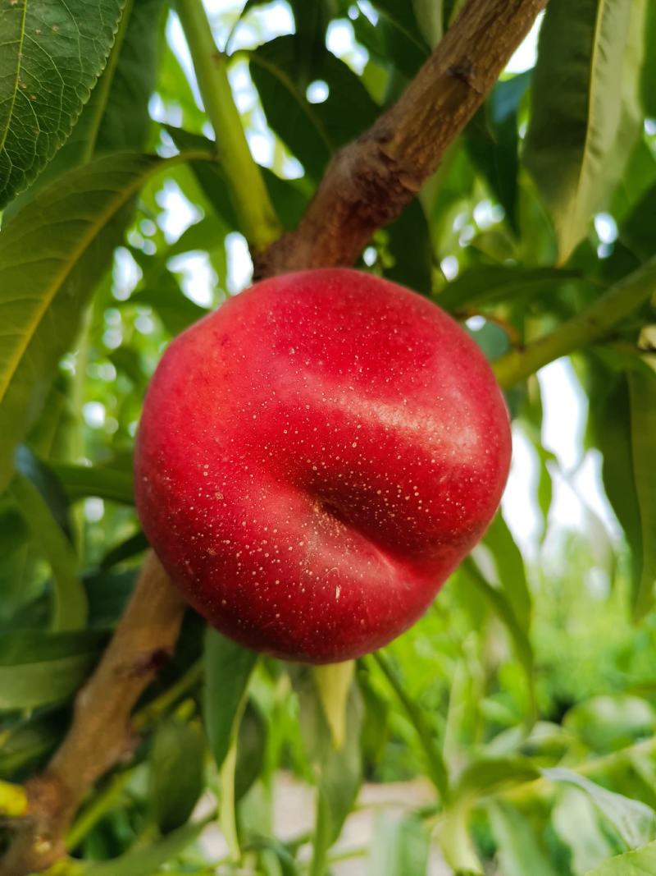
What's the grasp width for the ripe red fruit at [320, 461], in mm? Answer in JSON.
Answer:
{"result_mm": 72}
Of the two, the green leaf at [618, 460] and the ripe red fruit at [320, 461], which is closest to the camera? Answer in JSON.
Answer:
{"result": "ripe red fruit"}
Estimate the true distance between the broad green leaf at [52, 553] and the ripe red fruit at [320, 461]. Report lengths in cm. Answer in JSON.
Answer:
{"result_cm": 10.8}
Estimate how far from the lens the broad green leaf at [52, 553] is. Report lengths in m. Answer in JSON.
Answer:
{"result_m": 0.319}
